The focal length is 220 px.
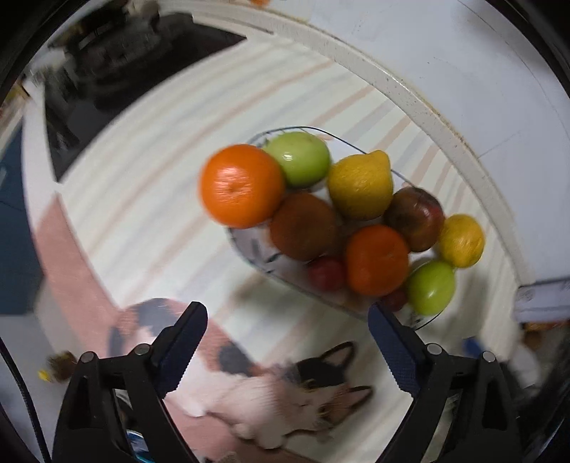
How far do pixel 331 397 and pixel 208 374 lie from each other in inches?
5.20

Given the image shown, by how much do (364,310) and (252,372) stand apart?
0.123 meters

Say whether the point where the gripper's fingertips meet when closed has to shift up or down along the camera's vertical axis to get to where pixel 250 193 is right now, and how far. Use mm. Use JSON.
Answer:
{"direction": "up", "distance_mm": 67}

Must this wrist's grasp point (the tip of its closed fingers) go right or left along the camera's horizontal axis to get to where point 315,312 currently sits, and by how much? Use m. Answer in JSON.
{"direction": "right", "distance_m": 0.029}

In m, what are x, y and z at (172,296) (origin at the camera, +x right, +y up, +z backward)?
(-0.110, -0.052, -0.187)

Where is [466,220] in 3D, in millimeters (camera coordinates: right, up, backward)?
(181, 22, -165)

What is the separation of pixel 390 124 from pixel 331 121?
0.099 metres

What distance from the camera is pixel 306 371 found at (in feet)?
0.630

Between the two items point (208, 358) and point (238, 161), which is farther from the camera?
point (208, 358)

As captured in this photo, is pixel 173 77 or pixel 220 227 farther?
pixel 173 77

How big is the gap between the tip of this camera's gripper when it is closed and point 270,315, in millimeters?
77

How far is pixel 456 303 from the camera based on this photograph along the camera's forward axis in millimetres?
232

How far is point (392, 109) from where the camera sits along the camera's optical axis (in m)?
0.272

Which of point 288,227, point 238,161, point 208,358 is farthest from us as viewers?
point 208,358

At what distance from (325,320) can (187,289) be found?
13.7cm

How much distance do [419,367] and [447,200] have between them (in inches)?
11.57

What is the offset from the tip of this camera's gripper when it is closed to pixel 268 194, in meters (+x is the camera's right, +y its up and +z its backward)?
(-0.012, 0.067, -0.017)

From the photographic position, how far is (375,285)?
167mm

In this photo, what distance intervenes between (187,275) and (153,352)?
0.434ft

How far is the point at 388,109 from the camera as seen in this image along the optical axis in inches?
10.64

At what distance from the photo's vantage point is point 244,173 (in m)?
0.137

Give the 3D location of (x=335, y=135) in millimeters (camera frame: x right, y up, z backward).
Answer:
(60, 132, -244)

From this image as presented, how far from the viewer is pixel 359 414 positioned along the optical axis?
189mm

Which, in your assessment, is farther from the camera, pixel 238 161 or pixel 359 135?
pixel 359 135

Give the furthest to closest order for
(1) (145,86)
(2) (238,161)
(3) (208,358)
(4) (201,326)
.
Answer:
1. (1) (145,86)
2. (3) (208,358)
3. (2) (238,161)
4. (4) (201,326)

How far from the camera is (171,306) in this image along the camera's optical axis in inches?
7.29

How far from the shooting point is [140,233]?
0.191 meters
